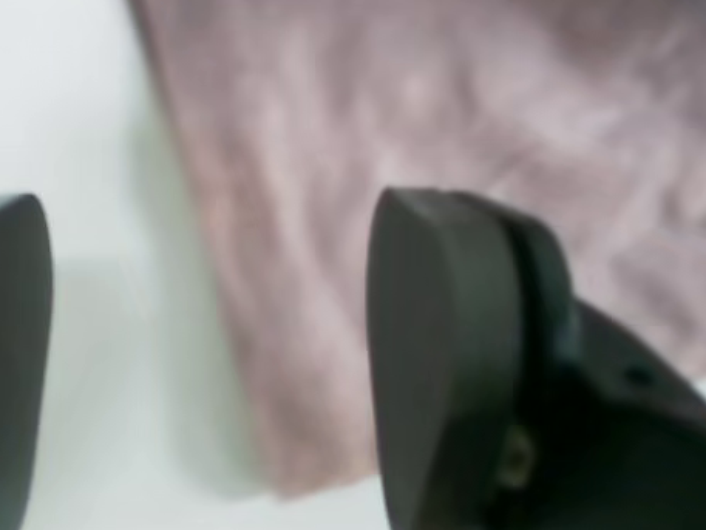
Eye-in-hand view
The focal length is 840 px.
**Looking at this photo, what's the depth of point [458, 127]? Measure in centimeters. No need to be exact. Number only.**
17

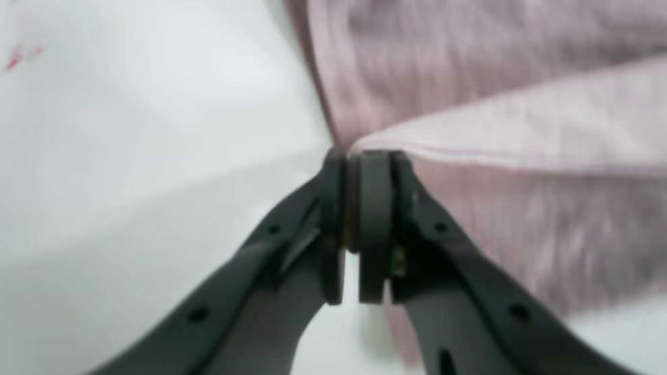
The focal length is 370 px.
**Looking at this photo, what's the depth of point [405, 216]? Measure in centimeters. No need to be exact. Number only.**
9

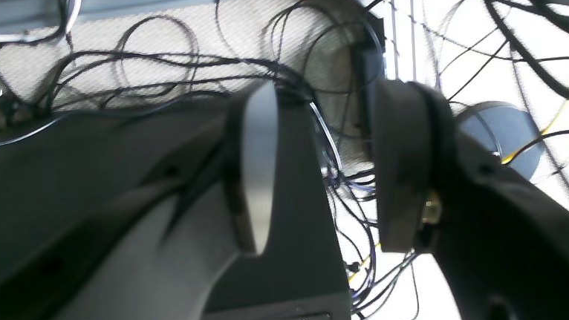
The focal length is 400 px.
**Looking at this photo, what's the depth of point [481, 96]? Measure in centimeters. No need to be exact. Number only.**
69

